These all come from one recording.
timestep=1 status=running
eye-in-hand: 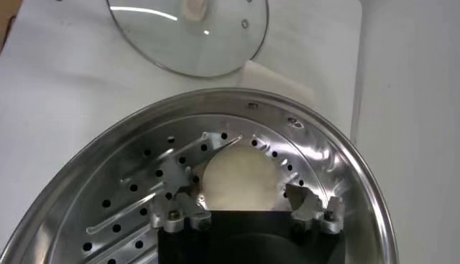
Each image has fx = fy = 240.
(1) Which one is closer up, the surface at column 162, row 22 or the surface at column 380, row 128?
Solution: surface at column 162, row 22
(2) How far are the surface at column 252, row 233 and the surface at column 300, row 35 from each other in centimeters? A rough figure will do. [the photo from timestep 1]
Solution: 44
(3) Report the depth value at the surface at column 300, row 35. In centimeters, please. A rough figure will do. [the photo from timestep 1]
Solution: 48
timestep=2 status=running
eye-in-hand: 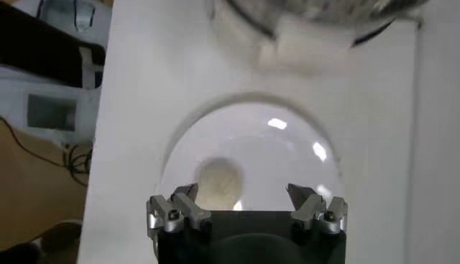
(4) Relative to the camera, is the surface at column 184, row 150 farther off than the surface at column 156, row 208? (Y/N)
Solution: Y
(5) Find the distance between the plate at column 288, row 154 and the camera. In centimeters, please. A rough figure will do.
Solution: 41
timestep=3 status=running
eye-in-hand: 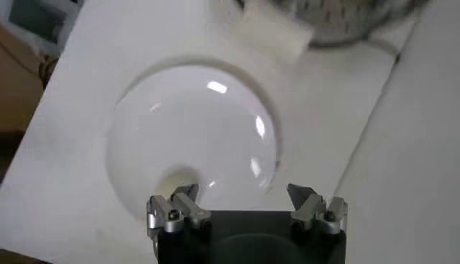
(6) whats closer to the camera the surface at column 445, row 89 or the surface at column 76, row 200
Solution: surface at column 76, row 200
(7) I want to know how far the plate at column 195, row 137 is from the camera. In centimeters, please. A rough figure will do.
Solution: 45
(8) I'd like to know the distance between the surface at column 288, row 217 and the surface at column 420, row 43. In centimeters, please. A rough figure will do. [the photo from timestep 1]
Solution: 45
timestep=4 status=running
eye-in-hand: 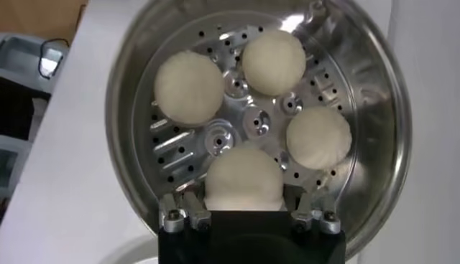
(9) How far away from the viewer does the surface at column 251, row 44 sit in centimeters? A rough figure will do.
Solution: 26
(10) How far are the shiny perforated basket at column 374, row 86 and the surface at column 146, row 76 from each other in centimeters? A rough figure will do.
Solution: 25
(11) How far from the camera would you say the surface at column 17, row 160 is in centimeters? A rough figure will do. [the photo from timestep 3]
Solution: 41
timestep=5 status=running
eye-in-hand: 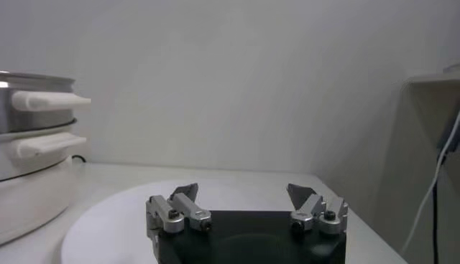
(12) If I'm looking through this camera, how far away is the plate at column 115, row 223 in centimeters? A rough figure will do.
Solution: 33
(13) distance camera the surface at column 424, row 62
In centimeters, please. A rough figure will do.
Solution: 60
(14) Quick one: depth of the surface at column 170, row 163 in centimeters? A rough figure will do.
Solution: 64
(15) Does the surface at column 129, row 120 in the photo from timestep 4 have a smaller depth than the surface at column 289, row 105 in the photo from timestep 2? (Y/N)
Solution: Y
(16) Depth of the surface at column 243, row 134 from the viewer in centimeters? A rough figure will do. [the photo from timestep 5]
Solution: 63
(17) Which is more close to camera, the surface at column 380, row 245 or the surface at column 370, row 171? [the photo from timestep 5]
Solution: surface at column 380, row 245
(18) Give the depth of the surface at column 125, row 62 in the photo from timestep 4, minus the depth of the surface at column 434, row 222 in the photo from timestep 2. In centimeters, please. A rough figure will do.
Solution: -23
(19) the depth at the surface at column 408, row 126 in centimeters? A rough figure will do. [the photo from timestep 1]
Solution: 40
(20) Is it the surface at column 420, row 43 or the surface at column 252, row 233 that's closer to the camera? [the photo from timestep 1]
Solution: surface at column 252, row 233
